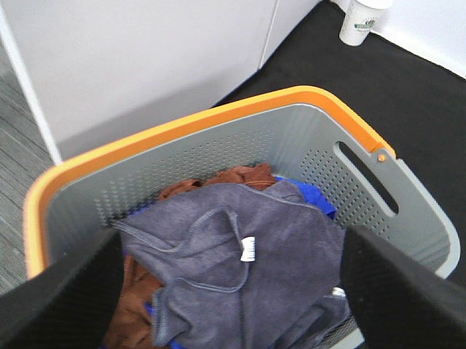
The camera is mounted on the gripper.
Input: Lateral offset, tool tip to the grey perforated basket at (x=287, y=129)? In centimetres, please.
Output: Right: 8.5 centimetres
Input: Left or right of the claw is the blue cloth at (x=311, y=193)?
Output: Right
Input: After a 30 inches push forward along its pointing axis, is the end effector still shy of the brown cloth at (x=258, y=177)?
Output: Nope
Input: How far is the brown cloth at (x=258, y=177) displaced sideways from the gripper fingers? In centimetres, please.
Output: Right: 4.3 centimetres
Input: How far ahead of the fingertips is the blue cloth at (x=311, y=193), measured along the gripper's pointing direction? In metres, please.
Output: 0.382 metres
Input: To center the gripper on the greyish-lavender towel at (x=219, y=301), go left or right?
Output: Left
